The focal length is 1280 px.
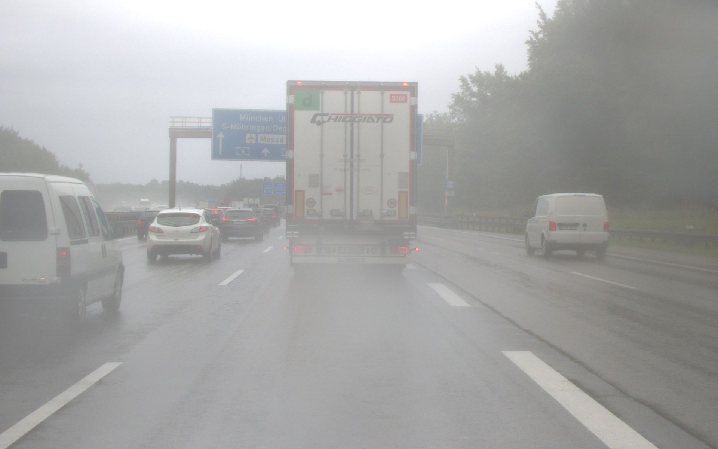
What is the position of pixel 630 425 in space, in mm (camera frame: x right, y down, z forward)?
(1911, 1427, 8937)

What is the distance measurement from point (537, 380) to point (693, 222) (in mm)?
50514

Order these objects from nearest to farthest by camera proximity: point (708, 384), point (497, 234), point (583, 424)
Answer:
point (583, 424) → point (708, 384) → point (497, 234)

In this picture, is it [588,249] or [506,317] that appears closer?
[506,317]

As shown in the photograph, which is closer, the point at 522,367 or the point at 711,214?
the point at 522,367

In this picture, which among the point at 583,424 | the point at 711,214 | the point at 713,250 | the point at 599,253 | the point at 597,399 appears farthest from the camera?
the point at 711,214

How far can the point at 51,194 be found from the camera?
1451 cm

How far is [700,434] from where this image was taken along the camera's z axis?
864 centimetres

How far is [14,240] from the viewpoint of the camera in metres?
14.4

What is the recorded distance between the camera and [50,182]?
1453 cm

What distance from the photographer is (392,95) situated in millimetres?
25165

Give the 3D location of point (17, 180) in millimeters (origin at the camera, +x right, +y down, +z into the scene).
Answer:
(-3839, -442, 14483)

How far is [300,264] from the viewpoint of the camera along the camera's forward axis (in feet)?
82.6

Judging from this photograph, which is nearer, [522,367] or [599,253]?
[522,367]

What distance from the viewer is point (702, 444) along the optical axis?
8360 millimetres

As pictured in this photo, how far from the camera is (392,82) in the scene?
25.2m

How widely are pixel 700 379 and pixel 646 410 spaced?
2091 millimetres

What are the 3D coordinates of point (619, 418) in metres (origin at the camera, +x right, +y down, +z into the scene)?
(1.93, 1.44, 9.40)

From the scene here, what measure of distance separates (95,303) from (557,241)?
2418 centimetres

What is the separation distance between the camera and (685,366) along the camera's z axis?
1240 cm

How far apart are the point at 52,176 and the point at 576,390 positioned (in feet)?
22.4

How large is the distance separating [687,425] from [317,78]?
1688 cm

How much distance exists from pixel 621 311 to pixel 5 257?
2536cm
